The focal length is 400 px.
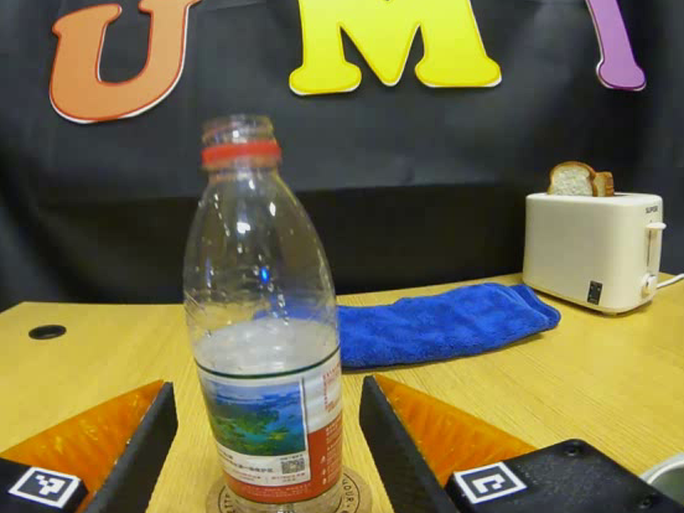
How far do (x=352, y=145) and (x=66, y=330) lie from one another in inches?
18.44

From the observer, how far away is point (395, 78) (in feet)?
1.67

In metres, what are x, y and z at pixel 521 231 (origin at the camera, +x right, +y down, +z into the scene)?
(0.292, -0.040, 0.589)

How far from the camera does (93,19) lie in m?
0.46

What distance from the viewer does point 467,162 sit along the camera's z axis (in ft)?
1.77

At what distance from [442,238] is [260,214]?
0.48 metres

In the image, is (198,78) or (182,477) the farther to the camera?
(198,78)

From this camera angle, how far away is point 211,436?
0.23 m

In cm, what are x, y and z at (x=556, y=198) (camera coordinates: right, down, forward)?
(29.2, -7.8, 46.7)

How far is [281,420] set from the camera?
0.13 metres

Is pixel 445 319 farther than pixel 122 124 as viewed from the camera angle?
No

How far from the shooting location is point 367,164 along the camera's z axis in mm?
519

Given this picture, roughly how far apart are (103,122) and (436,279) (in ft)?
1.90

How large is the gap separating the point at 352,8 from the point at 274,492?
2.109ft

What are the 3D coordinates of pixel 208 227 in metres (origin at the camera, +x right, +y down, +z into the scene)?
(-0.044, -0.011, 0.125)

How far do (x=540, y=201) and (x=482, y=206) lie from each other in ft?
0.31

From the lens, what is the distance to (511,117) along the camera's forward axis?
533 millimetres

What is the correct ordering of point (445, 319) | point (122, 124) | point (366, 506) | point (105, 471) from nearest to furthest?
point (105, 471)
point (366, 506)
point (445, 319)
point (122, 124)

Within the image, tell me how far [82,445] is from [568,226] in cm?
52.9

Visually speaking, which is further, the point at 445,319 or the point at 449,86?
the point at 449,86

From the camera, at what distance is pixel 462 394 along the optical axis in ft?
0.94

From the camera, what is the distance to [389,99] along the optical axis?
0.51m

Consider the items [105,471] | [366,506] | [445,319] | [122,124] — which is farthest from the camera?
[122,124]
